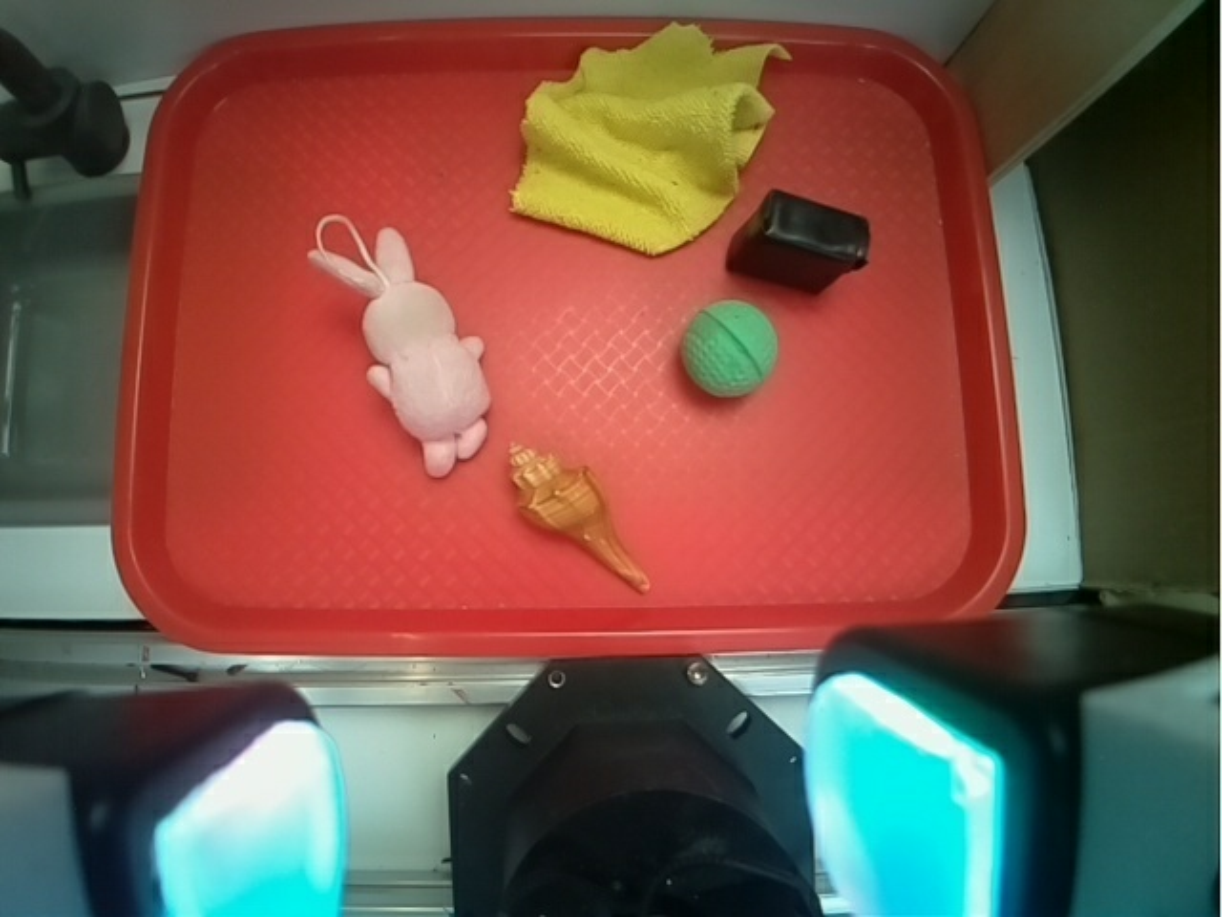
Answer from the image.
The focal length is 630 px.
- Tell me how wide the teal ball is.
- approximately 3.9cm
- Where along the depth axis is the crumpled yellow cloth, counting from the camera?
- approximately 29.1cm
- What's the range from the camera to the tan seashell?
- approximately 26.4cm
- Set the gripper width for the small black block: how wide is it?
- approximately 5.5cm
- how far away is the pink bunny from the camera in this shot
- approximately 25.3cm
